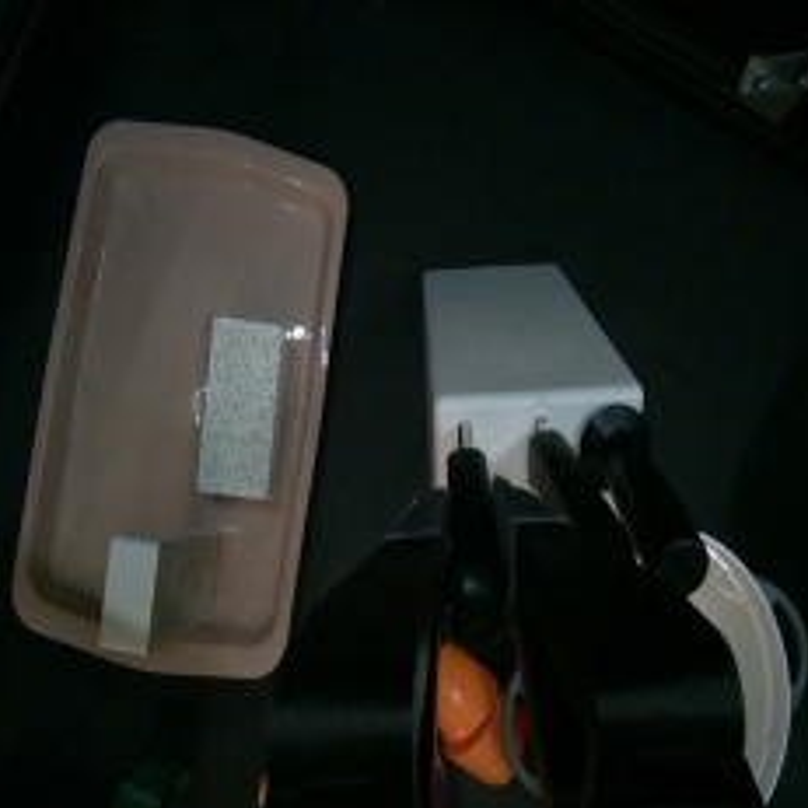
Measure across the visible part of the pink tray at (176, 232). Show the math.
Actual size ≈ 15.3 cm
Edge pixels: (45, 378), (315, 421)
Size in the image = √((315 − 45)² + (421 − 378)²) = 273 px
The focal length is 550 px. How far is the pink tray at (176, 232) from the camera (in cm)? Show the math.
Distance from the camera = focal length × actual size ÷ size in the image = 550 × 15.3 ÷ 273 = 30.8 cm
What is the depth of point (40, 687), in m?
0.306
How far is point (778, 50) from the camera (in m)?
0.306
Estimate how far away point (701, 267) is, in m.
0.336
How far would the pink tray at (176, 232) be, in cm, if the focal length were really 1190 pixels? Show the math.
Distance from the camera = focal length × actual size ÷ size in the image = 1190 × 15.3 ÷ 273 = 66.7 cm
